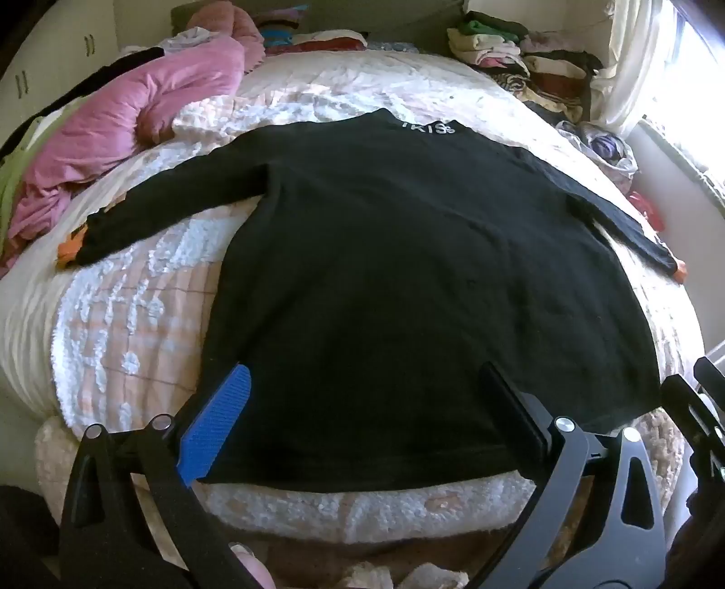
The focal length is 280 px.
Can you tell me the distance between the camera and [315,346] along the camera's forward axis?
17.1 centimetres

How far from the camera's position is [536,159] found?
0.370m

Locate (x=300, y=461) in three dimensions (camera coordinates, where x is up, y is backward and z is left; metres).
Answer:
(-0.101, -0.139, 0.036)

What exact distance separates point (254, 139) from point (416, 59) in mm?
1290

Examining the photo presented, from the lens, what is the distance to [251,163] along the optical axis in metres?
0.278

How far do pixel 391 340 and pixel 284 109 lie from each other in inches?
19.54

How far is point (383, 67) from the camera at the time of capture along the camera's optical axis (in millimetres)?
828

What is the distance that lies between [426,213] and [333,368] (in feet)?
0.538

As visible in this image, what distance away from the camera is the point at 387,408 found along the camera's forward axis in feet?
0.516

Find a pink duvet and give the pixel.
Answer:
(136, 118)

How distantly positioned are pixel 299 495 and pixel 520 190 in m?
0.389

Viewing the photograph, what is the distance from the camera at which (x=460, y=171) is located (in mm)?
310

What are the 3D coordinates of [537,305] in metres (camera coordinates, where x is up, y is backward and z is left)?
(-0.014, -0.202, -0.148)

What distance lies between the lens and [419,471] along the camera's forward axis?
0.461 ft

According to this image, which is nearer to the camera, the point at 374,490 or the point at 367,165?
the point at 374,490

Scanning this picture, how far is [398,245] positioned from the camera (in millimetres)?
219

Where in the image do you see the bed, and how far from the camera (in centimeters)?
[136,290], 18.9 centimeters

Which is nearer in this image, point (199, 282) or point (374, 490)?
point (374, 490)
